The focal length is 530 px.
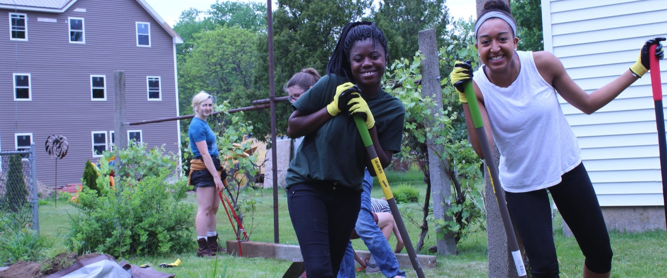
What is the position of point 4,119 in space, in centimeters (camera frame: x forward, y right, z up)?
(2152, -1339, 80)

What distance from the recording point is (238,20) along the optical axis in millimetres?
51500

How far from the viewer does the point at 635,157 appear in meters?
5.88

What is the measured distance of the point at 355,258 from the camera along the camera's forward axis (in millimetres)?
4582

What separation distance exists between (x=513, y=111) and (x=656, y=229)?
4.40m

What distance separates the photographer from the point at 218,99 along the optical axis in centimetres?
4228

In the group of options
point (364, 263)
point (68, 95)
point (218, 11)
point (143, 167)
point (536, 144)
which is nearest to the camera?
point (536, 144)

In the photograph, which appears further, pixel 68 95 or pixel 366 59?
pixel 68 95

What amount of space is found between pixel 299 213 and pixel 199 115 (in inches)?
136

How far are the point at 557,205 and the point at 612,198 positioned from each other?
4.01m

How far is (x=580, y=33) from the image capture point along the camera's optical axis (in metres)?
6.06

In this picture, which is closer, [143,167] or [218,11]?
[143,167]

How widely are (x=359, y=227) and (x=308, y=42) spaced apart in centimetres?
1729

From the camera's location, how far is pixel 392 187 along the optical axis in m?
12.4

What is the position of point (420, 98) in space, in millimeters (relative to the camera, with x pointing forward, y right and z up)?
(4672, 769, 356)

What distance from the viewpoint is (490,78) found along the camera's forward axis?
2.63 metres

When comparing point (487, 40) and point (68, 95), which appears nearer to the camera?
point (487, 40)

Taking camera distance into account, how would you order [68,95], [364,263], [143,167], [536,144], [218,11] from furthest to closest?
1. [218,11]
2. [68,95]
3. [143,167]
4. [364,263]
5. [536,144]

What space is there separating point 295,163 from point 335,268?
0.58 metres

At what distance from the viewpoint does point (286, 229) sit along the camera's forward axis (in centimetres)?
802

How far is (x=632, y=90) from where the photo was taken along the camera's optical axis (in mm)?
5863

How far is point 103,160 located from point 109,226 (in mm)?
2699

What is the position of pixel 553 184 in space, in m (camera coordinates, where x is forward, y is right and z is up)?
(2.47, 1.03, -0.21)
